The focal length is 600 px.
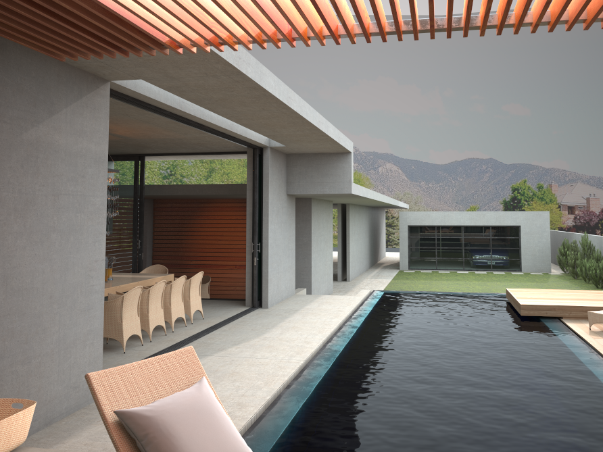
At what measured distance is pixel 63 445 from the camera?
5032 mm

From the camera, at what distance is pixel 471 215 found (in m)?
27.8

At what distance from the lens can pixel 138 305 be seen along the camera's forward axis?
8.93 metres

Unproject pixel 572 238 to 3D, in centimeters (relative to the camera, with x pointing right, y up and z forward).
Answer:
(1240, -58, 2728)

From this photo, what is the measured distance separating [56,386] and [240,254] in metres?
11.5

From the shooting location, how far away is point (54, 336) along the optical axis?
5513mm

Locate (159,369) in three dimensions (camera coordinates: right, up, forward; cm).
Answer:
(-72, -72, 312)

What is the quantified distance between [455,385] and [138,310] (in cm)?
445

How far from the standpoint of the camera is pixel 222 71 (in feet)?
19.1

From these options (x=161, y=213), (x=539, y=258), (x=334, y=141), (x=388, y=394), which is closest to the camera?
(x=388, y=394)

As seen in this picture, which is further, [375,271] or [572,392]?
[375,271]

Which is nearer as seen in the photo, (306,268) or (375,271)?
(306,268)

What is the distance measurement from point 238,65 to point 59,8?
2352 millimetres

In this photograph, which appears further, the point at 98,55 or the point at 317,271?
the point at 317,271

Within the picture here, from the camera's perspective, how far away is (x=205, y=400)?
3022 mm

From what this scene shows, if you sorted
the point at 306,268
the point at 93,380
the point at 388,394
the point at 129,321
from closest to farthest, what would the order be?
1. the point at 93,380
2. the point at 388,394
3. the point at 129,321
4. the point at 306,268

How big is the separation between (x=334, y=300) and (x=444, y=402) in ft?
23.6

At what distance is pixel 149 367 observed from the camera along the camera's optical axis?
309cm

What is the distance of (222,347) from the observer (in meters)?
8.63

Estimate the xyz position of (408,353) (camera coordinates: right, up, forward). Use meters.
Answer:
(1.45, -1.71, 8.22)

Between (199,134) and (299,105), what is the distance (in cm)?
269

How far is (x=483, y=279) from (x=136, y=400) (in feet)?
74.7

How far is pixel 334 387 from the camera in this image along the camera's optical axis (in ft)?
21.8
